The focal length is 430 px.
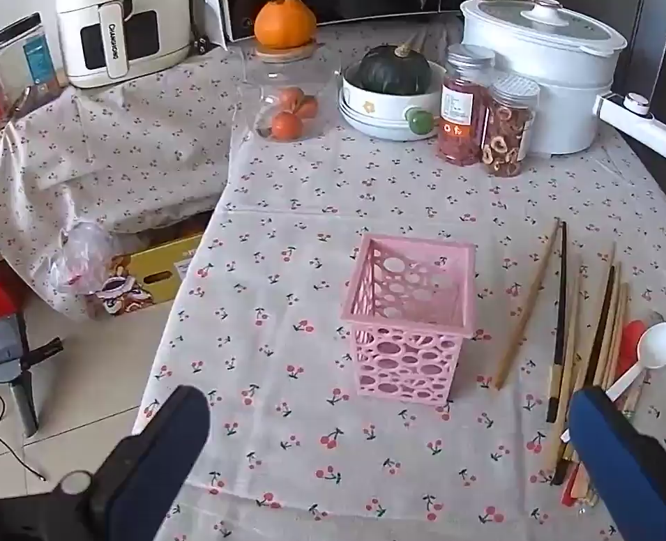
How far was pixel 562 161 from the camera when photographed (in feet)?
1.694

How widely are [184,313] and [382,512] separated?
246 millimetres

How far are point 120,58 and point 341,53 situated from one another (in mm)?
376

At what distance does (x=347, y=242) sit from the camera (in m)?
0.431

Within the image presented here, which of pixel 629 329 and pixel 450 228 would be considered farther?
pixel 450 228

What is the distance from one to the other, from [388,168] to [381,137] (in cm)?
6.2

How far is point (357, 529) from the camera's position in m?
0.243

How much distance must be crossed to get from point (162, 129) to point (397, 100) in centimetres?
39.5

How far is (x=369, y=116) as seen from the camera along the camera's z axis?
0.531 metres

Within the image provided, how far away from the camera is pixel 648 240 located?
402mm

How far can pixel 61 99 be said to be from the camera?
1.832ft

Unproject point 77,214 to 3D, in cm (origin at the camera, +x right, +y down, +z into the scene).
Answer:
(-44.2, -9.4, 64.0)

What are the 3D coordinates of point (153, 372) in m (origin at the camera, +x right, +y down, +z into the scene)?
(-0.158, 0.087, 0.344)

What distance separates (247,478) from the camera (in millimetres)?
274

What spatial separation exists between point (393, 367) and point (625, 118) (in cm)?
43.3

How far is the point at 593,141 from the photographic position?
1.698 ft

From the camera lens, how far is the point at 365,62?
20.99 inches

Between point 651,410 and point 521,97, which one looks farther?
point 521,97

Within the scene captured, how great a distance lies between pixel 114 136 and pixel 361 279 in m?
0.563

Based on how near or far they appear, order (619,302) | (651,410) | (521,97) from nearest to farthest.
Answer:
(651,410) < (619,302) < (521,97)

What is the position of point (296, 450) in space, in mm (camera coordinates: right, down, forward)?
(-28, 128, 288)

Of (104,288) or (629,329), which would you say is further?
(104,288)

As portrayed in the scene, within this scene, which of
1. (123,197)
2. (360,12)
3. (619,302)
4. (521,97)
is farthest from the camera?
(123,197)
